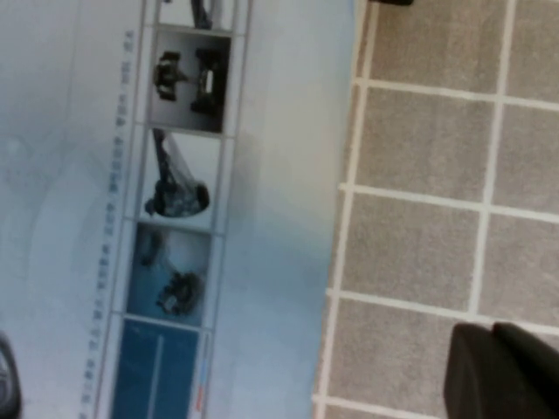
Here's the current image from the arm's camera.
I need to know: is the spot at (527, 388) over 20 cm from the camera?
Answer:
No
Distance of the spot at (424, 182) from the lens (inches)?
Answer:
7.7 in
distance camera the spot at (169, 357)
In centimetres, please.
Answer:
14.3 cm
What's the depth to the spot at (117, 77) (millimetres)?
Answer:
143 mm
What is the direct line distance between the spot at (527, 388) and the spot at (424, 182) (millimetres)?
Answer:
115 mm
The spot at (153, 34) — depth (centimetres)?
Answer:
14.1 cm
